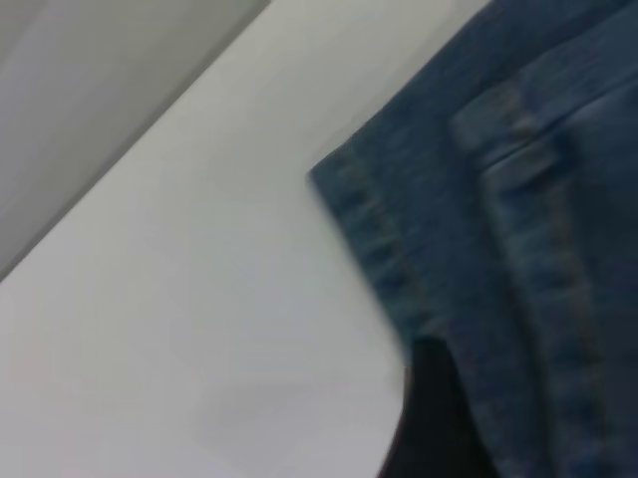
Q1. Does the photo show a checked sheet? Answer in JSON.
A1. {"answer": false}

